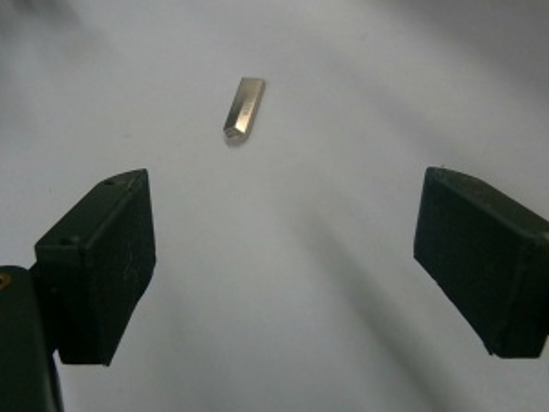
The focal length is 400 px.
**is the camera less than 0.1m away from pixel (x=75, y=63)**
no

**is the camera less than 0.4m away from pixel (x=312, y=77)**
yes

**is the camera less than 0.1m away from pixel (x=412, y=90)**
no

